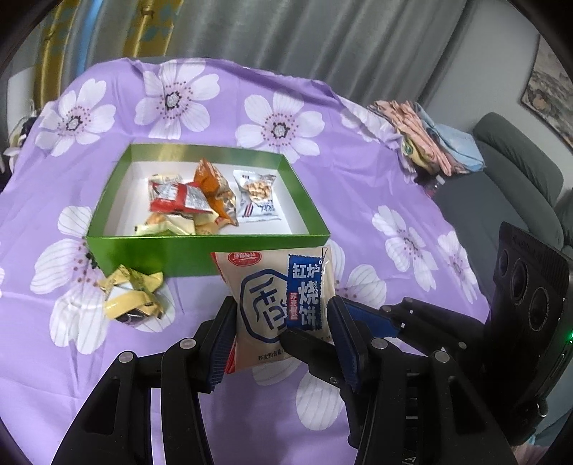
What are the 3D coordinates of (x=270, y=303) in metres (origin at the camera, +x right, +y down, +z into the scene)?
(-0.007, 0.032, 0.118)

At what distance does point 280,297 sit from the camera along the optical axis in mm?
121

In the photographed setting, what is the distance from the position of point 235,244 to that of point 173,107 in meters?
0.452

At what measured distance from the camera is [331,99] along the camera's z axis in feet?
1.703

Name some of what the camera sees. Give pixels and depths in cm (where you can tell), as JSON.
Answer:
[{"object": "purple flowered cloth", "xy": [376, 200], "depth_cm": 54.7}, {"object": "green box", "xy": [201, 254], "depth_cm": 21.4}, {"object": "crumpled yellow packet", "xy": [133, 297], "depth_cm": 15.5}, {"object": "grey sofa", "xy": [516, 172]}]

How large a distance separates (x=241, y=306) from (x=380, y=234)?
1.307ft

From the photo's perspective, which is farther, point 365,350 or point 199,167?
point 199,167

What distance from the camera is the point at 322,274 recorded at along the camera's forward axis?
0.456 feet

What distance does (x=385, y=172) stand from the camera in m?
0.644

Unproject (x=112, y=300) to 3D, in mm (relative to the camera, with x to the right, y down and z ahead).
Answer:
(-148, 49, 142)

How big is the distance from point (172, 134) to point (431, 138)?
2.756 ft

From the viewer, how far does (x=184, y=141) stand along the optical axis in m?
0.465

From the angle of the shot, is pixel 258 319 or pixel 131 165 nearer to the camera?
pixel 258 319

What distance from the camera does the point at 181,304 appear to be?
0.700ft

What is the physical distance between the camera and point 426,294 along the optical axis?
0.369m

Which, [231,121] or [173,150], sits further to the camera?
[231,121]

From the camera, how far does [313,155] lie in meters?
0.561

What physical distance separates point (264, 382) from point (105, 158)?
46.8cm
